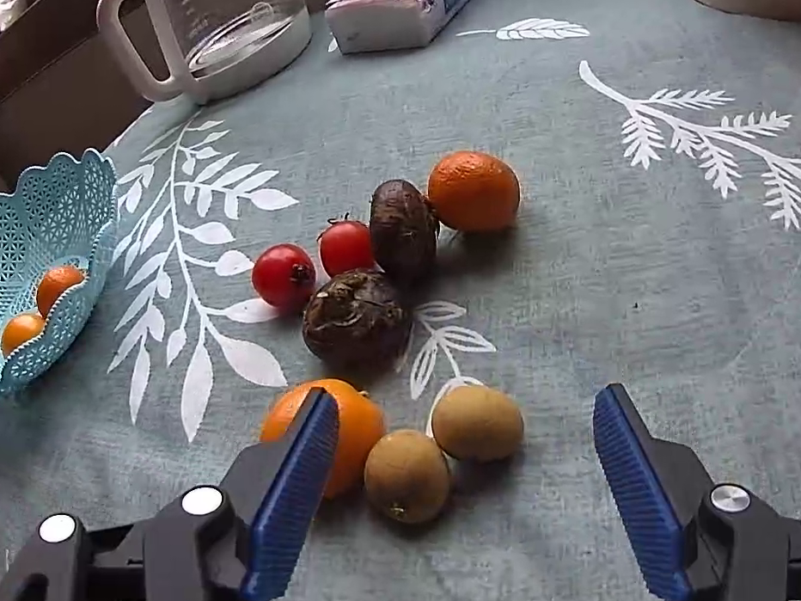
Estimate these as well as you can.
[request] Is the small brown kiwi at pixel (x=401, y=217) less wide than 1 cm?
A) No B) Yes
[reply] A) No
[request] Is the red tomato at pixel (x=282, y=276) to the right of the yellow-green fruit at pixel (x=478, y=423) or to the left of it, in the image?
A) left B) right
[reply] A) left
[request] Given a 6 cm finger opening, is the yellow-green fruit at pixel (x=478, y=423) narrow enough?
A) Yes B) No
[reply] A) Yes
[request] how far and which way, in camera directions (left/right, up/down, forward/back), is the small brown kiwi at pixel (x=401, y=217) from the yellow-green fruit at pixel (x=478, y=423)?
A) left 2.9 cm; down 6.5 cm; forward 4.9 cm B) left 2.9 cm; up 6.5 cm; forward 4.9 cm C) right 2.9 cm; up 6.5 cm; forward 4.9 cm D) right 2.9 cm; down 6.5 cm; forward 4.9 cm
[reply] B) left 2.9 cm; up 6.5 cm; forward 4.9 cm
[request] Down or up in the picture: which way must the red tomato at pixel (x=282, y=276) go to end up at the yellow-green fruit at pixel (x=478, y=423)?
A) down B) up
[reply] A) down
